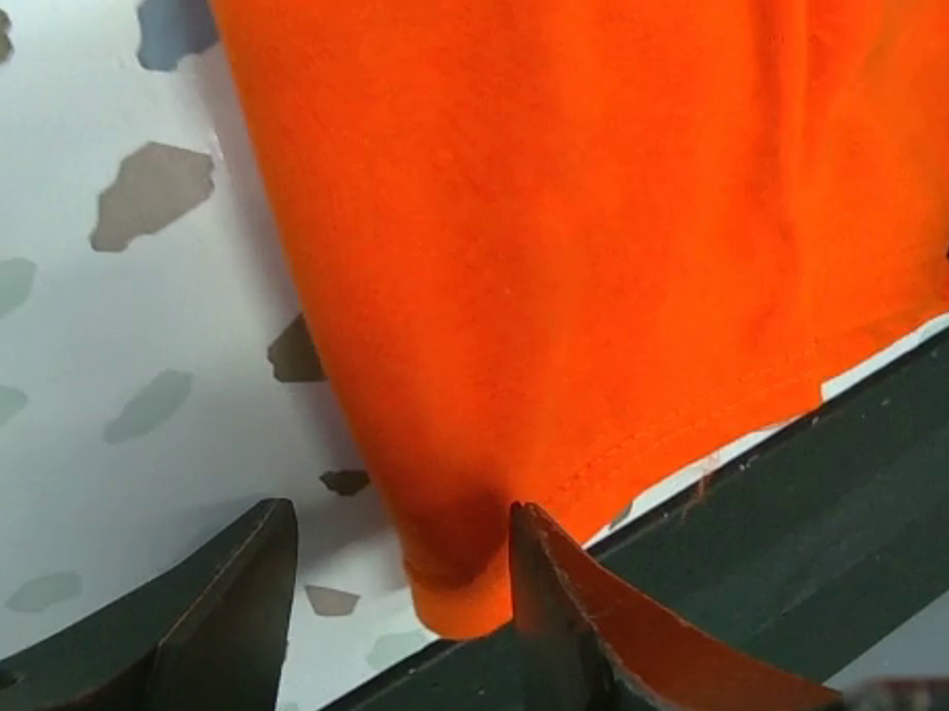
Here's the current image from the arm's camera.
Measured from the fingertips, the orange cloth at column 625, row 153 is 77 mm away.
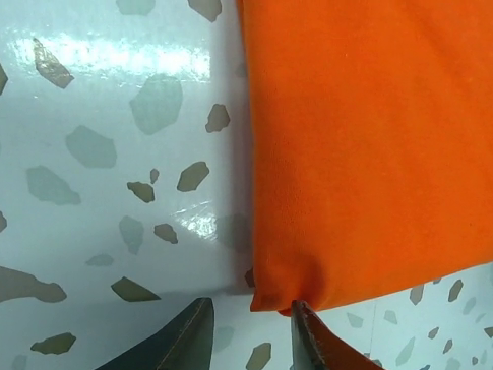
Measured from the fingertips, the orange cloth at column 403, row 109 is 105 mm away.
